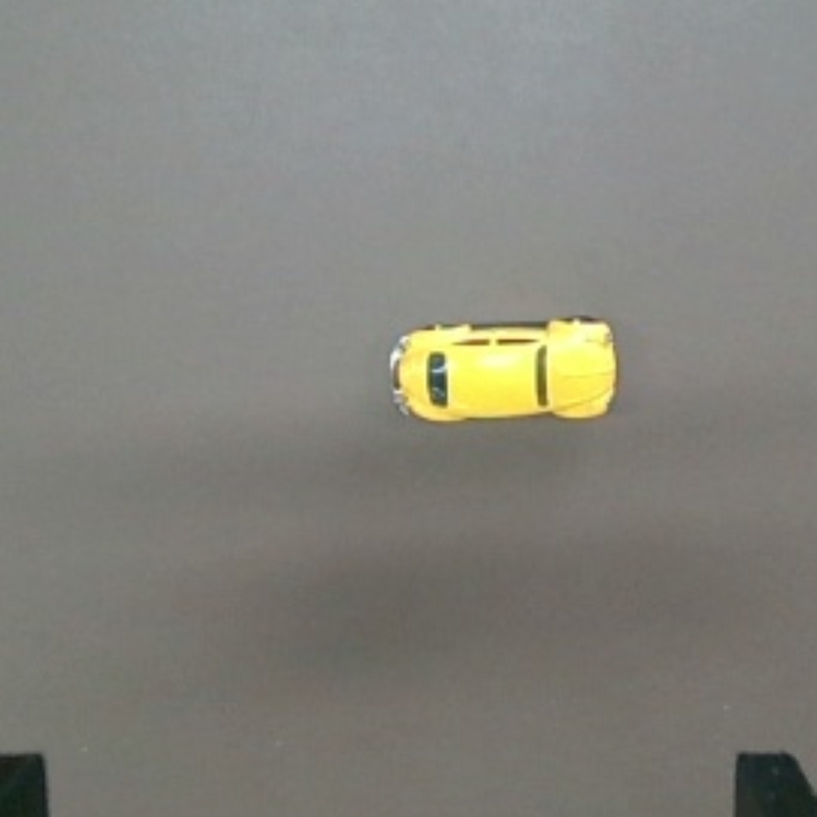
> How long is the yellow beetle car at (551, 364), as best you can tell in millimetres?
approx. 109 millimeters
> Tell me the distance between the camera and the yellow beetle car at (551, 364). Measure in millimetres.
approx. 559 millimeters
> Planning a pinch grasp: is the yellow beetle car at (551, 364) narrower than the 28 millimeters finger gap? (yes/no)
no
